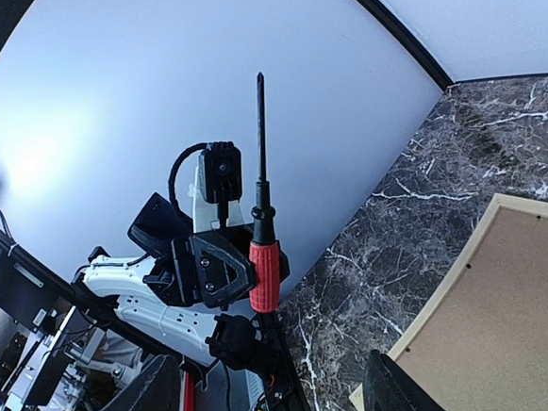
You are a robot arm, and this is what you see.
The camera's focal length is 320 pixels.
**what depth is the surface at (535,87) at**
Estimated at 42.1 centimeters.

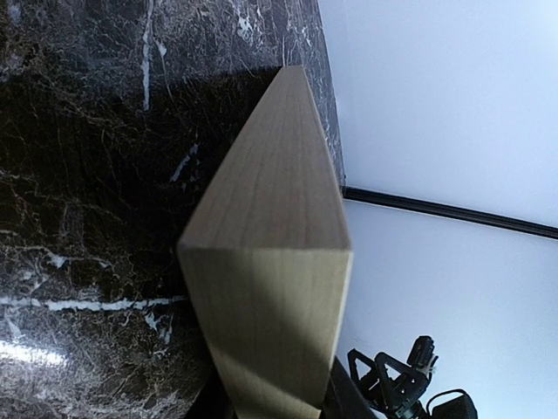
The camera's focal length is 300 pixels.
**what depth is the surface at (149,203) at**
Estimated at 18.4 centimeters.

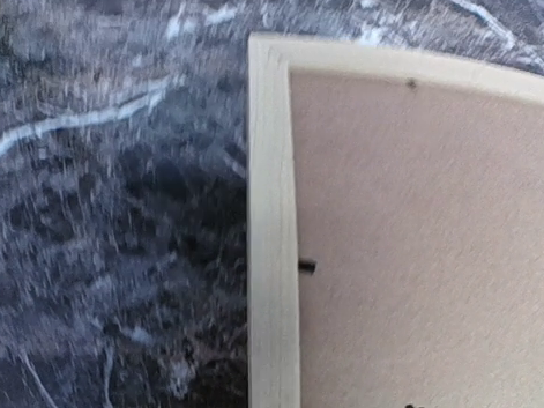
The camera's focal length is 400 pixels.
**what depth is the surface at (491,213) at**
Estimated at 17.5 centimeters.

